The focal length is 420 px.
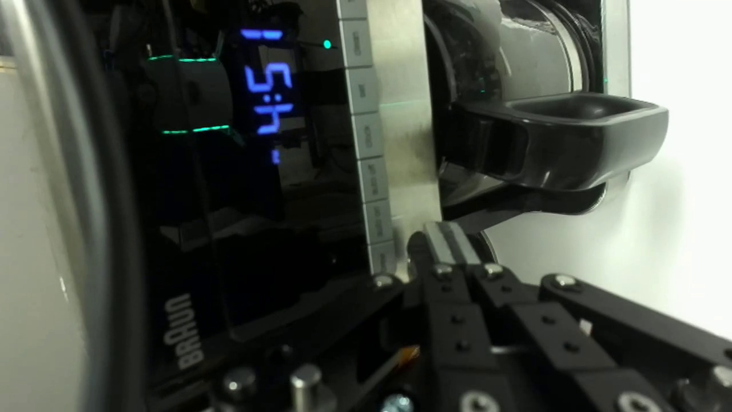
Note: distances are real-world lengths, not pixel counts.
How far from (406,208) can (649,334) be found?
98mm

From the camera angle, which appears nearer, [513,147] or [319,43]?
[319,43]

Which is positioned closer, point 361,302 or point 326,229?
point 361,302

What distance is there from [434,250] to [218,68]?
9.2 cm

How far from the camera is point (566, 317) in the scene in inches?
3.87

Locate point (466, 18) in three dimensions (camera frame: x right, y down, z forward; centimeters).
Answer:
(5.9, -11.1, 24.7)

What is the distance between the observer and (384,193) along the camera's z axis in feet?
0.553

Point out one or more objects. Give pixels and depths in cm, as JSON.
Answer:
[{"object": "lit blue clock", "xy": [269, 97], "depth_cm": 14.1}, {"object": "carafe handle", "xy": [572, 143], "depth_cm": 18.5}]

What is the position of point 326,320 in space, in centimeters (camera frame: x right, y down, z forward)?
(-1.0, 2.8, 10.2)

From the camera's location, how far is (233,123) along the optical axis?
13.4cm

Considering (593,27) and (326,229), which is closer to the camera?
(326,229)

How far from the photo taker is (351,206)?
16.1cm

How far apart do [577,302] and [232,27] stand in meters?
0.130

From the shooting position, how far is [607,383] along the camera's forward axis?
75 millimetres

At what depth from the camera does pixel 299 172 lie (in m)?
0.149

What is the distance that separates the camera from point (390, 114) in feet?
0.564

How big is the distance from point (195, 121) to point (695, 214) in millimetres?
346

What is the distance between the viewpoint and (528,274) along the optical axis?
433 mm
